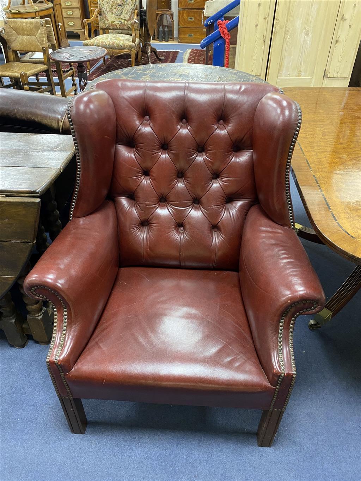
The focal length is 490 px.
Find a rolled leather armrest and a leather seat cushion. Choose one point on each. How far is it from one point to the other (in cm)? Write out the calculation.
Rolled leather armrest: pixel (77, 281), depth: about 136.9 cm
Leather seat cushion: pixel (172, 342), depth: about 139.3 cm
Gap across the image: about 31.5 cm
Depth gap = 139.3 - 136.9 = 2.4 cm
Total distance = sqrt(gap across the image^2 + depth gap^2) = sqrt(31.5^2 + 2.4^2) = 31.6 cm
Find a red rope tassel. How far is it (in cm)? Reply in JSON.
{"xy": [226, 38], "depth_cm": 319.6}
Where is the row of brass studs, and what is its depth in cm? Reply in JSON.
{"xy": [289, 164], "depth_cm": 148.2}
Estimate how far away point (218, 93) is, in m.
1.544
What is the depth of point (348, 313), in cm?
196.0
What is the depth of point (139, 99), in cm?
155.8
